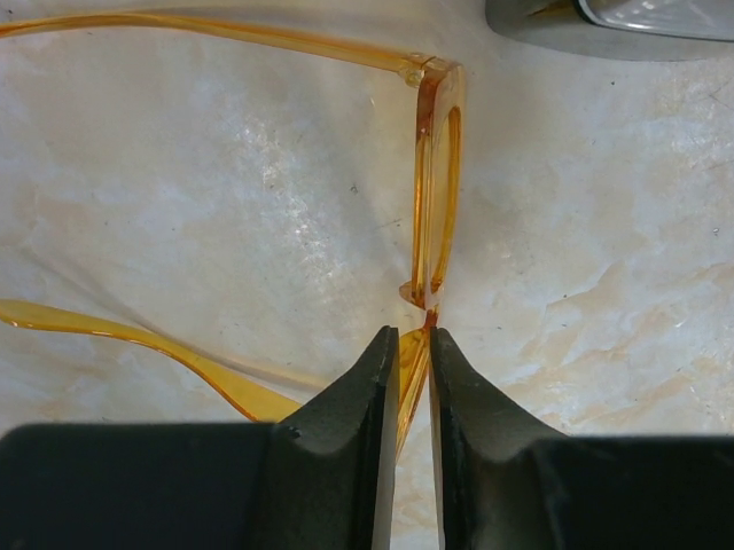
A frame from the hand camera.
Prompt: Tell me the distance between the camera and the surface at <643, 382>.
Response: 18.2 cm

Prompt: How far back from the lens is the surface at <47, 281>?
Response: 19.6 cm

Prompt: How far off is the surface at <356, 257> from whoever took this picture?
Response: 17.1 cm

